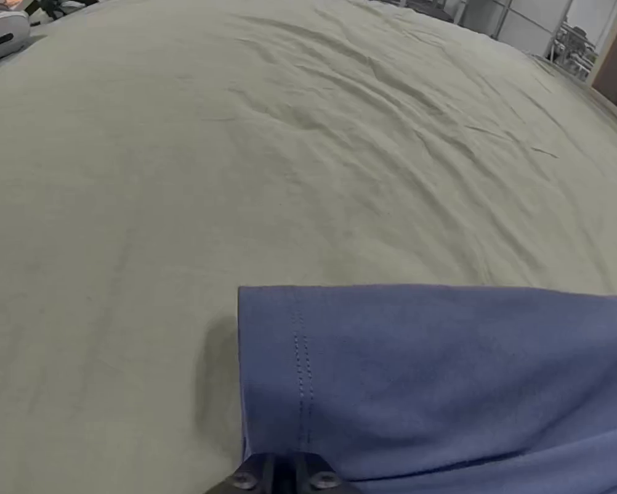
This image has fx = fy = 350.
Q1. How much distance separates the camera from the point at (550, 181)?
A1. Around 29.3 cm.

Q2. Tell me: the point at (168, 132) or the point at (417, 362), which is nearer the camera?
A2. The point at (417, 362).

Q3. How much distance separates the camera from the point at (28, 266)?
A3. Around 14.0 cm.

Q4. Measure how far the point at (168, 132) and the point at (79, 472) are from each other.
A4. Around 21.1 cm.

